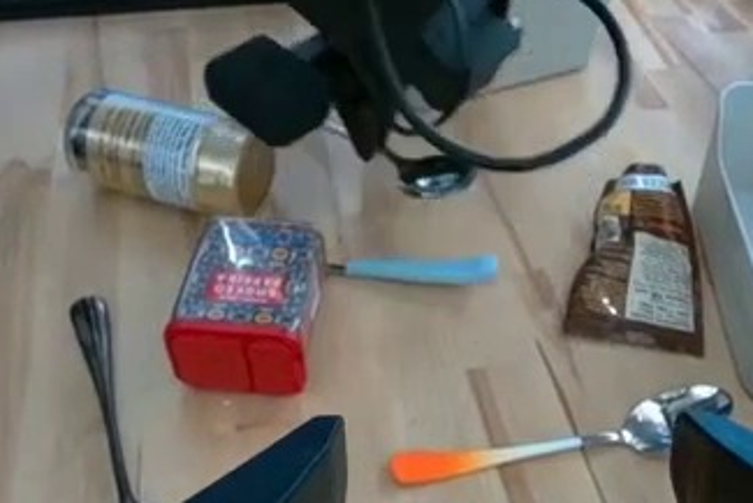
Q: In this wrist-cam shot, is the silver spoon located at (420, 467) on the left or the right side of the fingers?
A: left
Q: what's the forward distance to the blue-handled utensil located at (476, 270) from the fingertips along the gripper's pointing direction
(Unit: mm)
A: 320 millimeters
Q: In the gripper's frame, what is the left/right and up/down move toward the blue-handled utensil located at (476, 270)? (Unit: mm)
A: 1 millimeter to the right, 66 millimeters down
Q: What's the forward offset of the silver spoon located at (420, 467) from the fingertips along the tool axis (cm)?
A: 21.7 centimeters
